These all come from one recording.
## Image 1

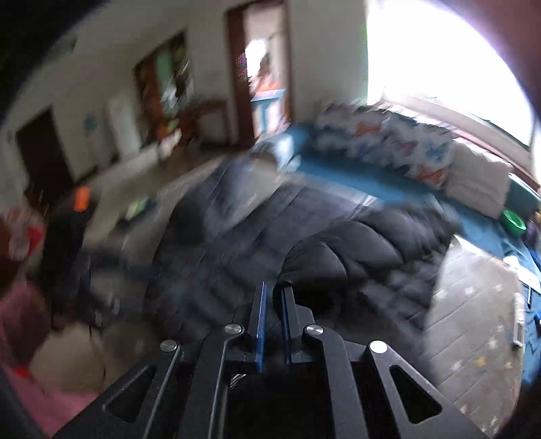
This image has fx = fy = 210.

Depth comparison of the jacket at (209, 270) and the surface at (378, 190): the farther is the surface at (378, 190).
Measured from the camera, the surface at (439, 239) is 9.4 inches away.
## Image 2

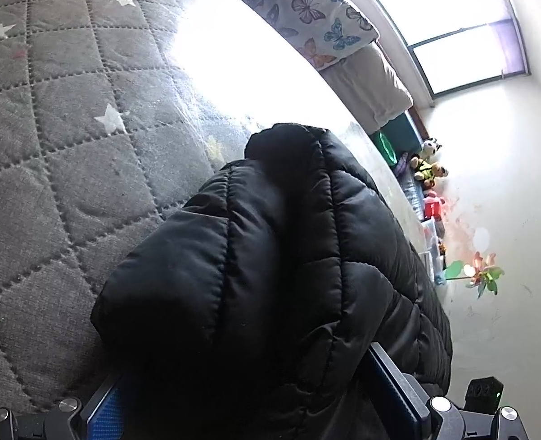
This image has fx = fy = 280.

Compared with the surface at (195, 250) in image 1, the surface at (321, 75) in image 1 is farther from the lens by 49.7 inches.
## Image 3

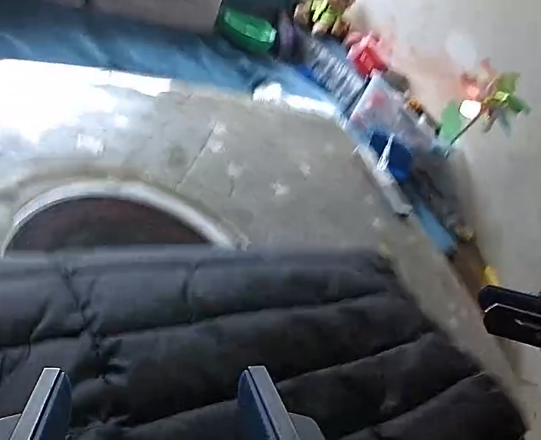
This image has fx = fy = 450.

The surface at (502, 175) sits 71.0 inches from the camera.
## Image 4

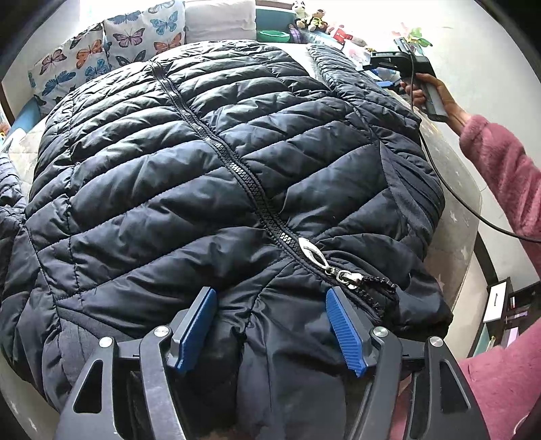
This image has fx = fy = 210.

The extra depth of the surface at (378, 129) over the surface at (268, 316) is 3.3 inches.
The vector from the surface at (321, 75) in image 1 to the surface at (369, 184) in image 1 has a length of 52.3 inches.
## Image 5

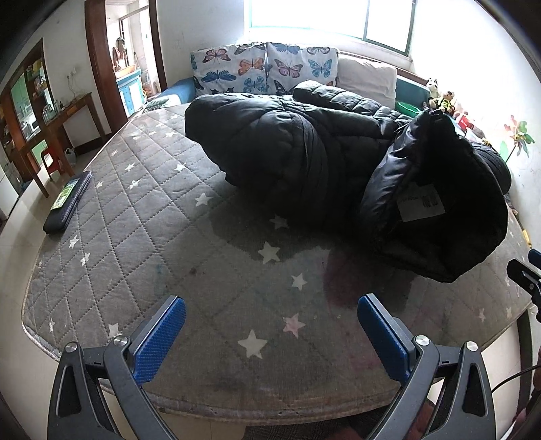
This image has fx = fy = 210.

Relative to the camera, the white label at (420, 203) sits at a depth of 7.6 inches.
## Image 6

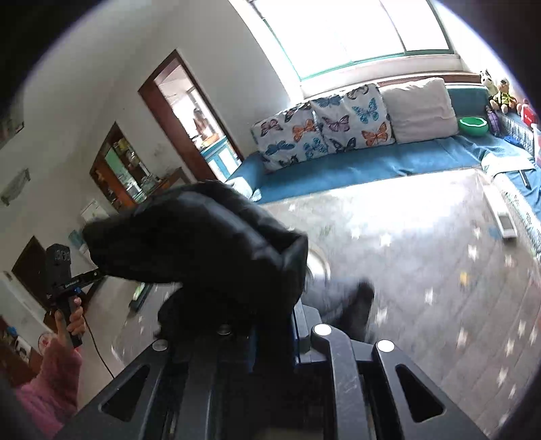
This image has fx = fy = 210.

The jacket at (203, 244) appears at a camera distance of 2.8 inches.
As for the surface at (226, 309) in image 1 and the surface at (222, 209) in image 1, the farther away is the surface at (222, 209) in image 1.
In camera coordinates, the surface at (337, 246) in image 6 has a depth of 15.5 inches.
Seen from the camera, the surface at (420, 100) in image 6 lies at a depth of 41.8 inches.
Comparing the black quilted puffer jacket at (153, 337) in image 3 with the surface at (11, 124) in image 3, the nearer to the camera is the black quilted puffer jacket at (153, 337) in image 3.
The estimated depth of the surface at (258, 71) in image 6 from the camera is 63.2 inches.
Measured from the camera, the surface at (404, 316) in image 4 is 4.4 inches away.
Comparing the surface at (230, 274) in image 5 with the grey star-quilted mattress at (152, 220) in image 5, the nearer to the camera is the surface at (230, 274) in image 5.
